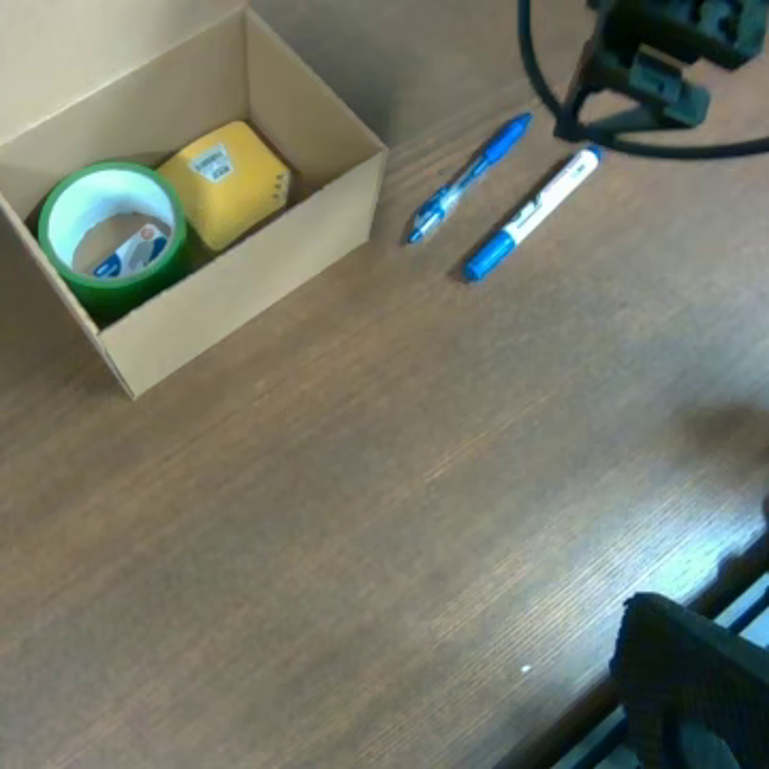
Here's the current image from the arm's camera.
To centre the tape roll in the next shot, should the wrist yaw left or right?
left
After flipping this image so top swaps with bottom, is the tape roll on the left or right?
left
